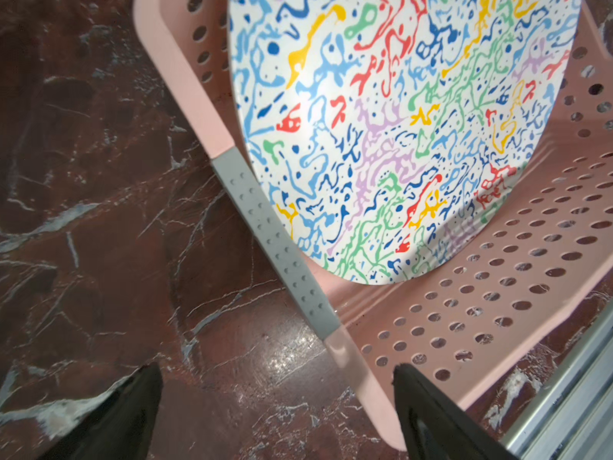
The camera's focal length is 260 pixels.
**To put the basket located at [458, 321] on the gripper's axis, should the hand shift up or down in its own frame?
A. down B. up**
A. down

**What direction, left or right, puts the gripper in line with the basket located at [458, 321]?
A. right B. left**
A. right

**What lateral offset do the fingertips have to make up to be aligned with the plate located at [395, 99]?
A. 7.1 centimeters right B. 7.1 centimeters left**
A. 7.1 centimeters right

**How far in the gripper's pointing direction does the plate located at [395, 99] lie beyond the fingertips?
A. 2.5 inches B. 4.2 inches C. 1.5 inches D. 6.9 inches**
B. 4.2 inches

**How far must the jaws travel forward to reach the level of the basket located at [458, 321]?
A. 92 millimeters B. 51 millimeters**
B. 51 millimeters

